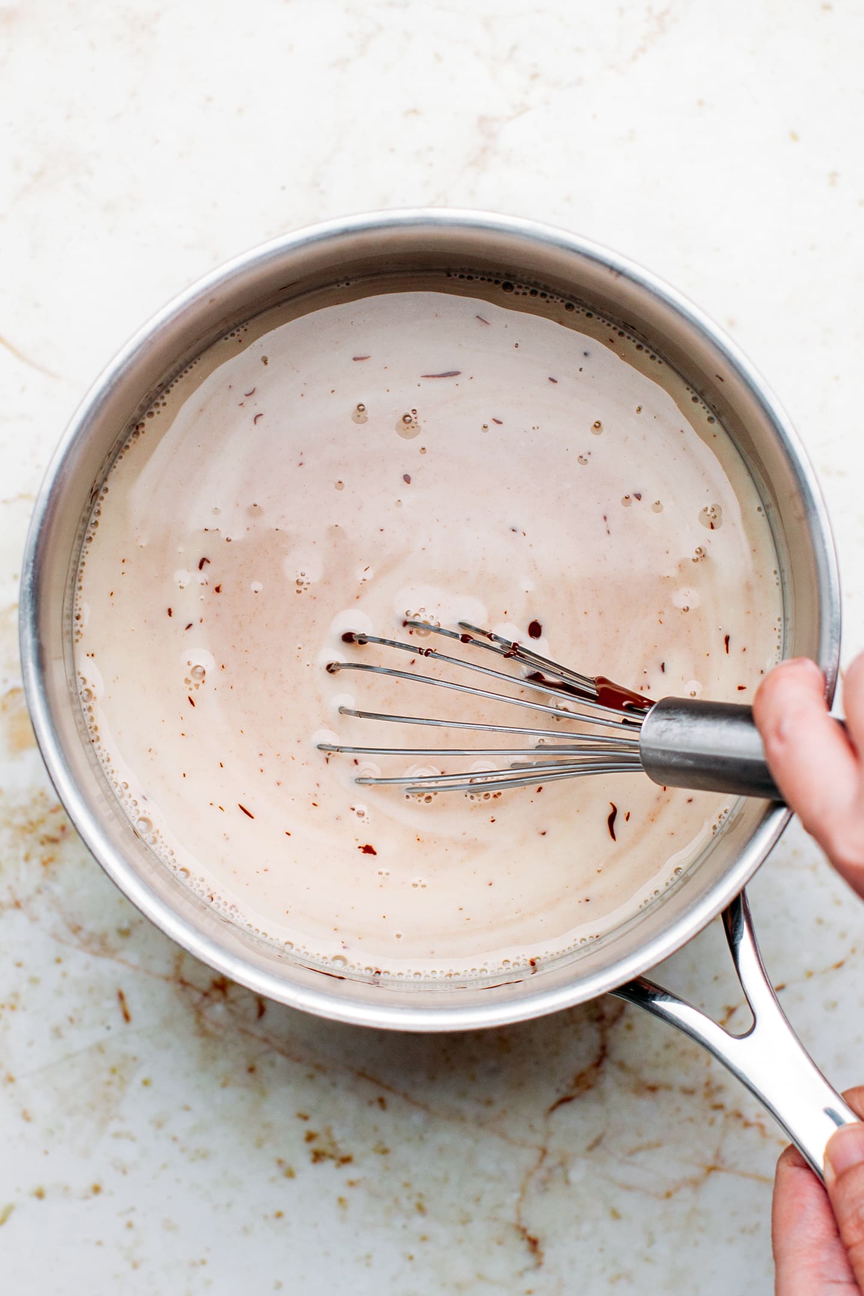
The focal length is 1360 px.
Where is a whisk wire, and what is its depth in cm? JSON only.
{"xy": [516, 773], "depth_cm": 37.9}
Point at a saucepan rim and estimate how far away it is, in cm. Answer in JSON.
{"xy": [330, 986], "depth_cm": 35.3}
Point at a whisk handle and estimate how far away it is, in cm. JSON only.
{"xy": [705, 748], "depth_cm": 31.3}
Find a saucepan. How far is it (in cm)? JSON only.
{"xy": [734, 839], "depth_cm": 34.7}
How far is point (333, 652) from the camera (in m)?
0.391
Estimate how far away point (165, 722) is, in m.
0.381
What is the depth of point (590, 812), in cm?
38.3
